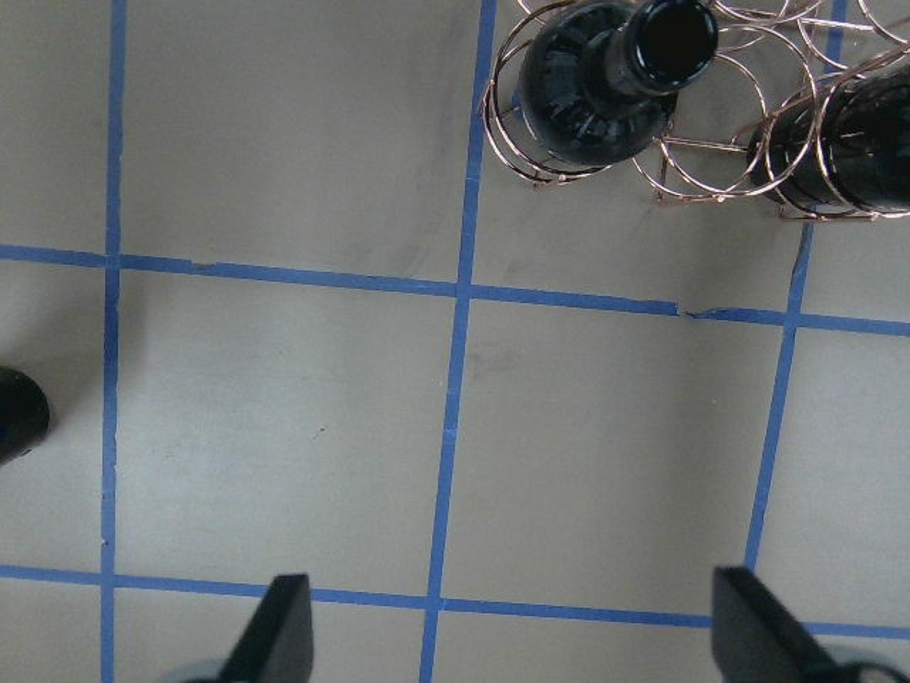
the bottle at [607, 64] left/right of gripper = right
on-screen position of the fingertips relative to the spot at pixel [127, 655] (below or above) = above
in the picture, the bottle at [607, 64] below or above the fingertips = above
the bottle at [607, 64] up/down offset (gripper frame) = 149 millimetres up
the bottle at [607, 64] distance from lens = 230 millimetres
